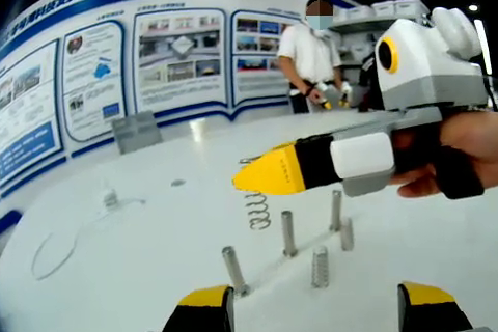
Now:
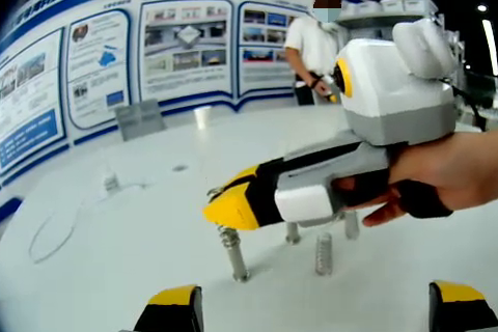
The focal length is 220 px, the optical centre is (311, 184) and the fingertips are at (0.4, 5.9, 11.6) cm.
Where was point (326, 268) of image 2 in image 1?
[322, 281]
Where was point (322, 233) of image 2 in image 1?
[318, 247]
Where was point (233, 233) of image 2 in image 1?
[233, 250]
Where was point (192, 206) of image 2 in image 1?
[192, 222]
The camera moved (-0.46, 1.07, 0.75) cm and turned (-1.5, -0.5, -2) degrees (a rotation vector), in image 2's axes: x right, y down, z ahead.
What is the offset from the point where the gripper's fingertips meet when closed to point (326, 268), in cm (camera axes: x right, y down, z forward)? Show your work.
Match in image 1: (322, 281)
Lens distortion: small
Without the rotation = (322, 281) rotated by (1.5, 0.5, 2) degrees = (321, 275)
Parallax in y = 275 − 268 = 7 px, too small to triangulate
Depth by eye ≈ 20.2 cm
Right of the camera ≈ 1.4 cm
Down from the camera ≈ 8.2 cm
From the fingertips = (right, down, depth) − fingertips = (1.4, 8.2, 20.2) − (0.4, 5.9, 11.6) = (1.0, 2.3, 8.6) cm
Between the fingers? no
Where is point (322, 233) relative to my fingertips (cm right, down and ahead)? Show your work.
Match in image 1: (318, 247)
Lens distortion: small
Without the rotation = (318, 247) rotated by (1.5, 0.5, 2) degrees = (318, 241)
Parallax in y = 241 − 233 = 8 px, too small to triangulate
Depth by eye ≈ 24.6 cm
Right of the camera ≈ 1.2 cm
Down from the camera ≈ 5.7 cm
From the fingertips = (right, down, depth) − fingertips = (1.2, 5.7, 24.6) − (0.4, 5.9, 11.6) = (0.8, -0.2, 13.0) cm
Between the fingers? no
